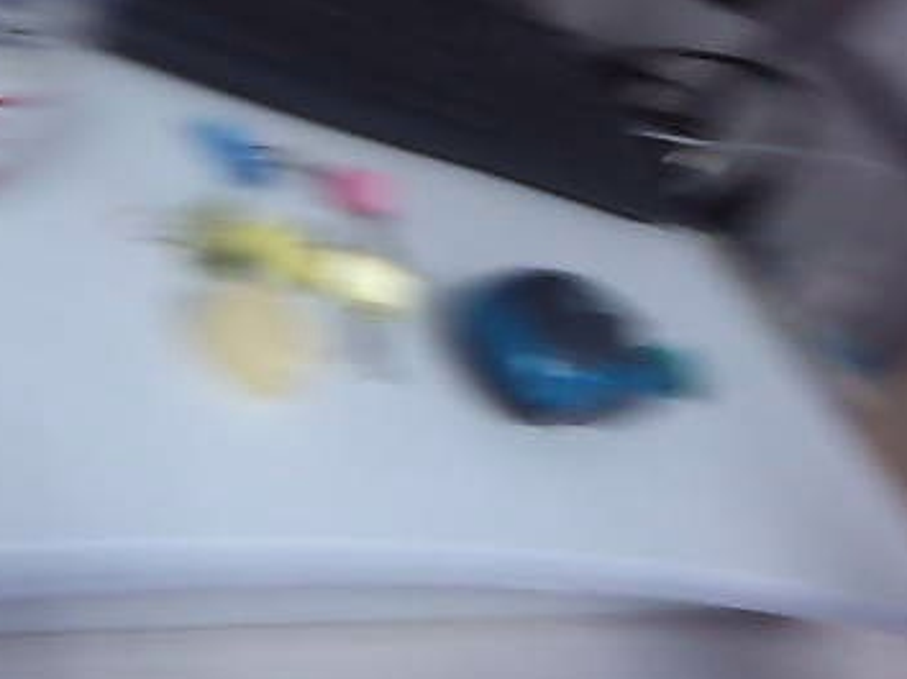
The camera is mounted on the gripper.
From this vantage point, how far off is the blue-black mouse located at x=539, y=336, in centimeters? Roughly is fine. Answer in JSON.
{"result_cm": 37}
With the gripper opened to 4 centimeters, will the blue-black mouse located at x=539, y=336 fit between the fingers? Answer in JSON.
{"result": false}
